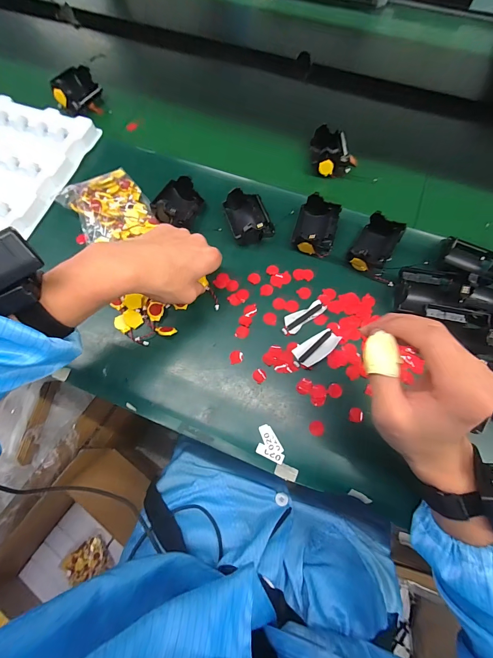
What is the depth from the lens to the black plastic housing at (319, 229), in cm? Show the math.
Edges: (321, 196), (304, 254)
True size parallel to the image plane ≈ 8.2 cm
Apparent size = √((321 − 304)² + (254 − 196)²) = 60 px
Focal length ≈ 300 px
Distance = focal length × true size / apparent size = 300 × 8.2 / 60 = 41.0 cm
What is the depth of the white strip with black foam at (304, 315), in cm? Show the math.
Edges: (282, 331), (321, 301)
True size parallel to the image plane ≈ 6.2 cm
Apparent size = √((321 − 282)² + (331 − 301)²) = 49 px
Distance = focal length × true size / apparent size = 300 × 6.2 / 49 = 38.0 cm
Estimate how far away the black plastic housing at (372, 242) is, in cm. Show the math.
Edges: (388, 219), (358, 272)
True size parallel to the image plane ≈ 7.9 cm
Apparent size = √((388 − 358)² + (272 − 219)²) = 61 px
Distance = focal length × true size / apparent size = 300 × 7.9 / 61 = 38.9 cm
